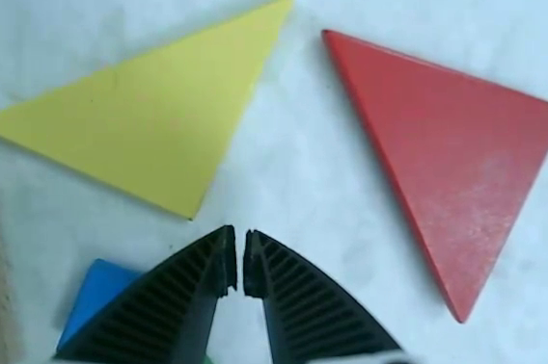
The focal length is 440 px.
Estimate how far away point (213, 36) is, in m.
0.12
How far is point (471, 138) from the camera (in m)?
0.12
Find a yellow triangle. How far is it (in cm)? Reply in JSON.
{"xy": [150, 131], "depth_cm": 13.1}
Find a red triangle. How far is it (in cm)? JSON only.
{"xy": [451, 151], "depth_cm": 12.3}
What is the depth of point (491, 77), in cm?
12.4
